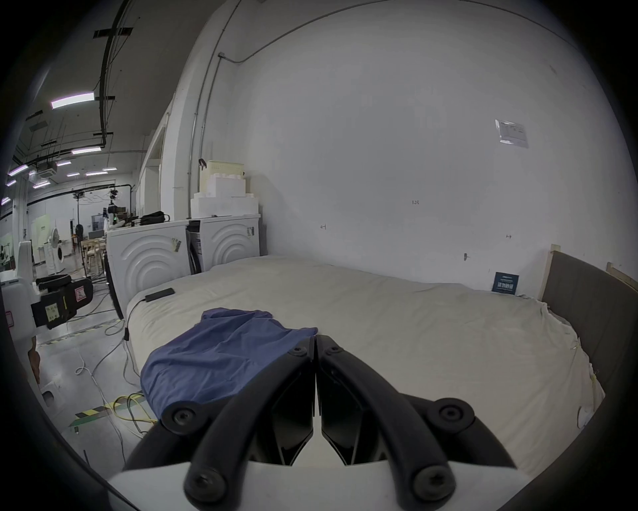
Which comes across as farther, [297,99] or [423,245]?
[297,99]

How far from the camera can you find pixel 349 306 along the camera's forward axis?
0.713 meters

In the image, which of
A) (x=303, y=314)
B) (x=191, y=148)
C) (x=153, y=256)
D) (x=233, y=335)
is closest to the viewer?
(x=233, y=335)

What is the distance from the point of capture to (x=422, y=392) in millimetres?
307

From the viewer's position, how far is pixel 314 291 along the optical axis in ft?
2.786

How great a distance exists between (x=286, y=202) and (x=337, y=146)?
60.7cm

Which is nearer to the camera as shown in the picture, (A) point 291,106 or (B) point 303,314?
(B) point 303,314

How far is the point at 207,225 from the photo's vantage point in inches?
45.39

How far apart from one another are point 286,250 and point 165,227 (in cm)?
97.2

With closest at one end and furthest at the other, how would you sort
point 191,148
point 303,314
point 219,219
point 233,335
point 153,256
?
point 233,335
point 303,314
point 153,256
point 219,219
point 191,148

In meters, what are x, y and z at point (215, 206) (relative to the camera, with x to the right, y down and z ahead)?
(-0.767, -0.363, 1.229)

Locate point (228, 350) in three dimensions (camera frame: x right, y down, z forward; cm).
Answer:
(-24.7, 25.7, 43.7)

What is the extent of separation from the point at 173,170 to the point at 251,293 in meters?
1.799

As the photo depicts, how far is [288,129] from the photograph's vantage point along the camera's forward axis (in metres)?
1.358

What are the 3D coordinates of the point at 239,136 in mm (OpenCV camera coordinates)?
(-884, -1331, 1710)

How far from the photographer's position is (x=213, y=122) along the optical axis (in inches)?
65.55

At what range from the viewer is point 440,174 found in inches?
34.16

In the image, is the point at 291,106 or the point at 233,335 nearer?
the point at 233,335

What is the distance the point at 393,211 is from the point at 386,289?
1.606 feet

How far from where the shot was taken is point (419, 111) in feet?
2.714

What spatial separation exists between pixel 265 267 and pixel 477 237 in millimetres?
1300

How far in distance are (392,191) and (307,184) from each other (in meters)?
0.640

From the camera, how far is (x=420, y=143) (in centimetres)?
88.5
